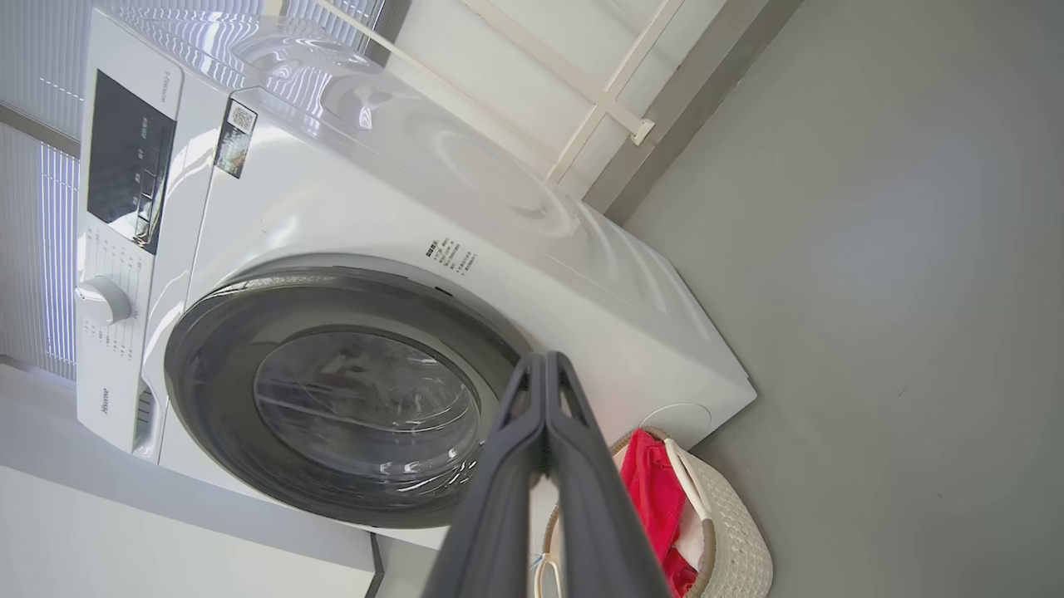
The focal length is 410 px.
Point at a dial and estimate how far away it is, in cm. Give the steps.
Pixel: (101, 297)
Opposite edges: (95, 277), (111, 323)
Apparent span = sqrt((111 - 95)^2 + (323 - 277)^2) = 49 px
Actual span: about 5.4 cm
Distance = focal length * actual span / apparent span = 410 * 5.4 / 49 = 45.2 cm
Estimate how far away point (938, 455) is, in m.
0.349
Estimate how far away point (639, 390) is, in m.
0.517
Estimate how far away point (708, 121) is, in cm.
99.9
